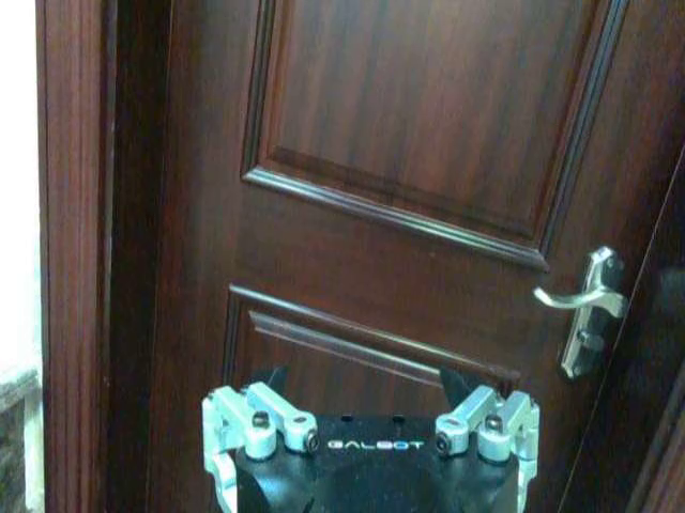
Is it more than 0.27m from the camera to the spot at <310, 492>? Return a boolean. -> False
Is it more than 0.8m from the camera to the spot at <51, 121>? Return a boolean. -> False
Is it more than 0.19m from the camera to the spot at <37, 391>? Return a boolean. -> True
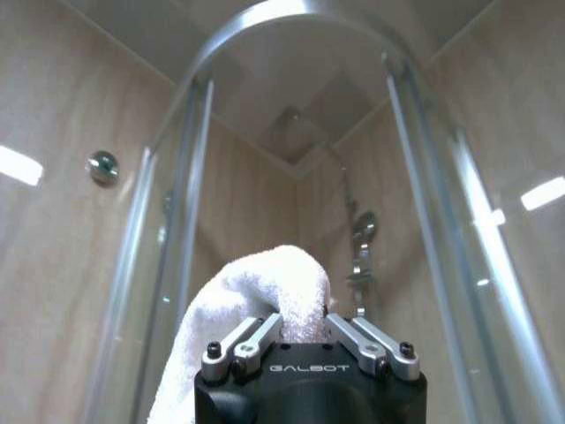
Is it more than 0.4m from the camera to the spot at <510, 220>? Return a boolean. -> True
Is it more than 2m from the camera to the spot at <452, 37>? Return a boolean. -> False
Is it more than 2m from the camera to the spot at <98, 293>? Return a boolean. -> False
